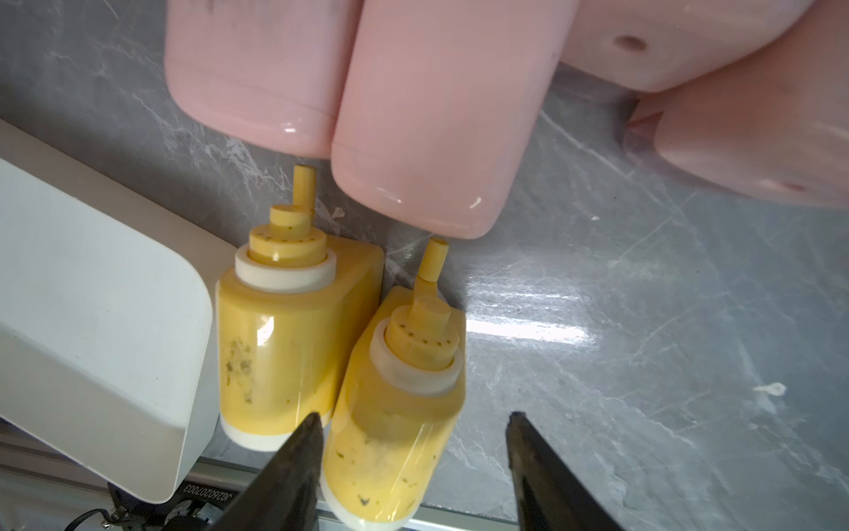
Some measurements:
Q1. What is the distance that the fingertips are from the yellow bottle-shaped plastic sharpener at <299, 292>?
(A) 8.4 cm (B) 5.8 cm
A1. B

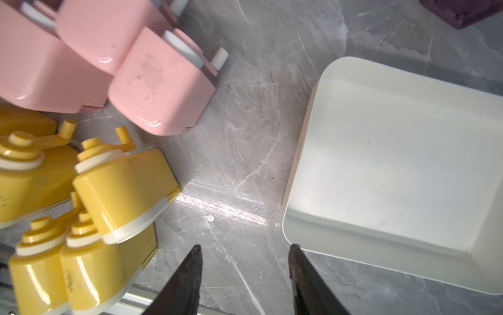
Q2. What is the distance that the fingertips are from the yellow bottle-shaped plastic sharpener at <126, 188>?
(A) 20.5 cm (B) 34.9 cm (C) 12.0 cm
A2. C

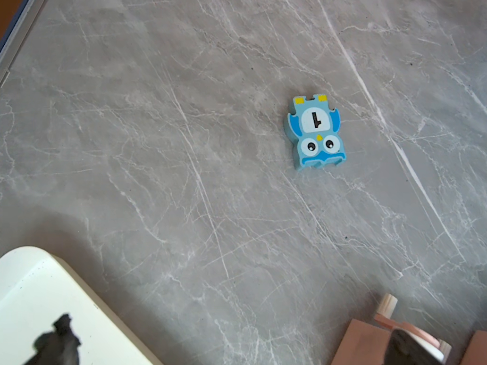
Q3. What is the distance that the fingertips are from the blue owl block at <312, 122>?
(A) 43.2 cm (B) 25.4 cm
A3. B

